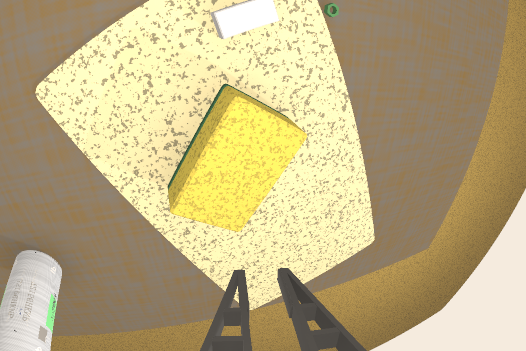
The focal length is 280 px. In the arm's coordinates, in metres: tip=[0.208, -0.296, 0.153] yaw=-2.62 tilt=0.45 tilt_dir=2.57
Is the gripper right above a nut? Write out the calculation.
Nut: at (334, 9)
Going straight down, the gripper lands at: (219, 170)
Error right in the picture ≈ 0.095 m
Error up in the picture ≈ 0.106 m
Picture right, in the arm's axes = (cos(yaw), sin(yaw)) = (cos(-2.62), sin(-2.62)) = (-0.867, -0.498)
Picture up, in the arm's axes = (-sin(yaw), cos(yaw)) = (0.498, -0.867)
Move = error right * picture right + error up * picture up = 0.095 * (-0.867, -0.498) + 0.106 * (0.498, -0.867) = (-0.030, -0.139) m
Goal = tip + move = (0.208, -0.296) + (-0.030, -0.139) = (0.178, -0.435) m
Length of the move = sqrt((-0.030)^2 + (-0.139)^2) = 0.142 m
Lined up (within 0.02 m)? 0.142 >= 0.02, so no
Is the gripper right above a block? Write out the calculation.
Block: at (244, 16)
Going straight down, the gripper lands at: (219, 170)
Error right in the picture ≈ 0.022 m
Error up in the picture ≈ 0.096 m
Picture right, in the arm's axes = (cos(yaw), sin(yaw)) = (cos(-2.62), sin(-2.62)) = (-0.867, -0.498)
Picture up, in the arm's axes = (-sin(yaw), cos(yaw)) = (0.498, -0.867)
Move = error right * picture right + error up * picture up = 0.022 * (-0.867, -0.498) + 0.096 * (0.498, -0.867) = (0.029, -0.094) m
Goal = tip + move = (0.208, -0.296) + (0.029, -0.094) = (0.237, -0.390) m
Length of the move = sqrt(0.029^2 + (-0.094)^2) = 0.098 m
Lined up (within 0.02 m)? 0.098 >= 0.02, so no
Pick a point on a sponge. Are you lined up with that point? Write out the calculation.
Sponge: at (233, 160)
Going straight down, the gripper lands at: (219, 170)
Error right in the picture ≈ 0.009 m
Error up in the picture ≈ 0.006 m
Picture right, in the arm's axes = (cos(yaw), sin(yaw)) = (cos(-2.62), sin(-2.62)) = (-0.867, -0.498)
Picture up, in the arm's axes = (-sin(yaw), cos(yaw)) = (0.498, -0.867)
Move = error right * picture right + error up * picture up = 0.009 * (-0.867, -0.498) + 0.006 * (0.498, -0.867) = (-0.005, -0.010) m
Goal = tip + move = (0.208, -0.296) + (-0.005, -0.010) = (0.203, -0.306) m
Length of the move = sqrt((-0.005)^2 + (-0.010)^2) = 0.011 m
Lined up (within 0.02 m)? 0.011 < 0.02, so yes
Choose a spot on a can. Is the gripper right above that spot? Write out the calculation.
Can: at (25, 325)
Going straight down, the gripper lands at: (219, 170)
Error right in the picture ≈ -0.172 m
Error up in the picture ≈ -0.083 m
Picture right, in the arm's axes = (cos(yaw), sin(yaw)) = (cos(-2.62), sin(-2.62)) = (-0.867, -0.498)
Picture up, in the arm's axes = (-sin(yaw), cos(yaw)) = (0.498, -0.867)
Move = error right * picture right + error up * picture up = -0.172 * (-0.867, -0.498) + (-0.083) * (0.498, -0.867) = (0.108, 0.158) m
Goal = tip + move = (0.208, -0.296) + (0.108, 0.158) = (0.316, -0.138) m
Length of the move = sqrt(0.108^2 + 0.158^2) = 0.191 m
Lined up (within 0.02 m)? 0.191 >= 0.02, so no
